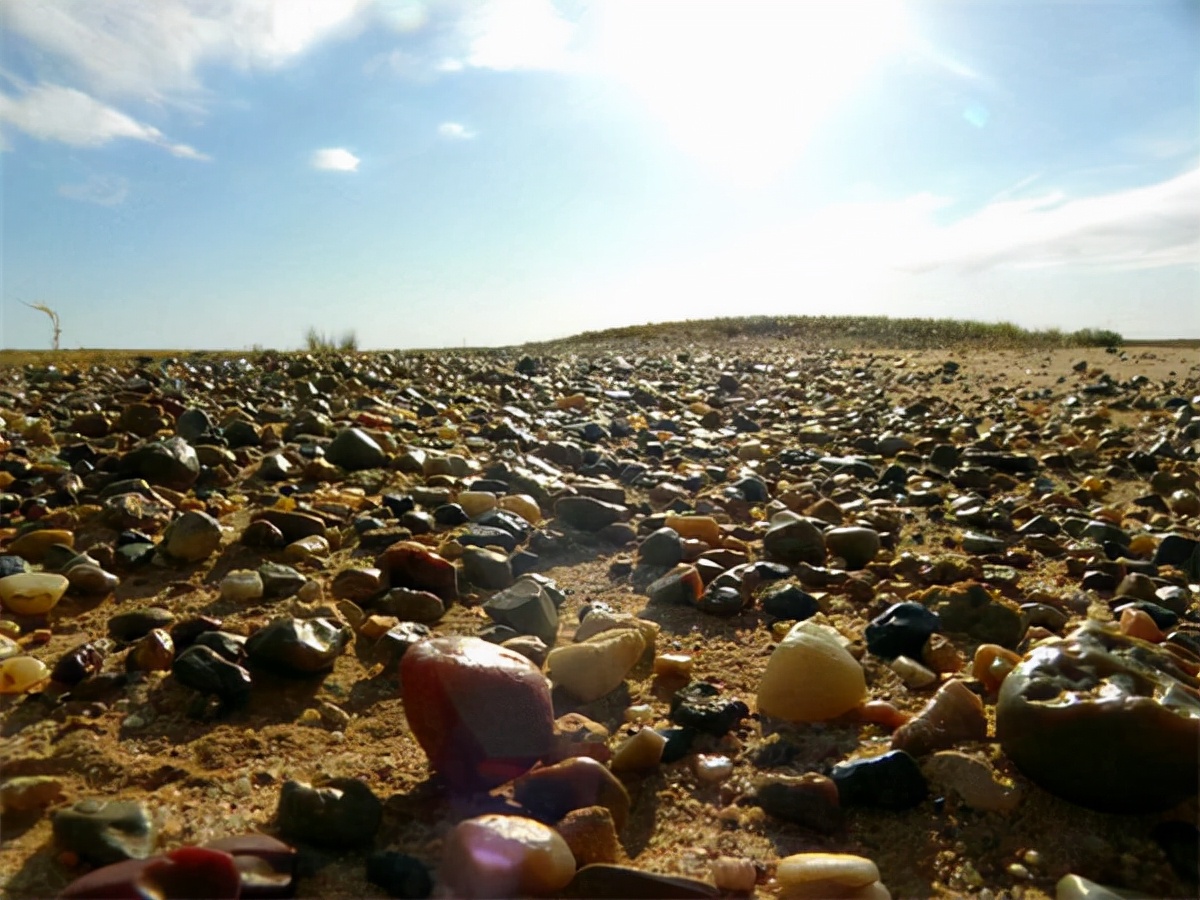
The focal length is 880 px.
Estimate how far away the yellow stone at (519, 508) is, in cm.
50.6
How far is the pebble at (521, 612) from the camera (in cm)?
34.4
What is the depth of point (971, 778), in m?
0.238
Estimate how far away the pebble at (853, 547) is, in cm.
45.1
